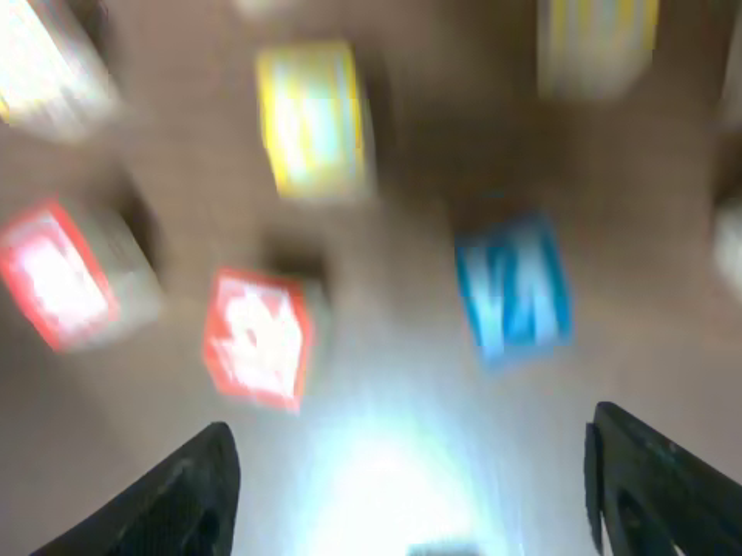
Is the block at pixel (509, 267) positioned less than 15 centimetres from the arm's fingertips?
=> yes
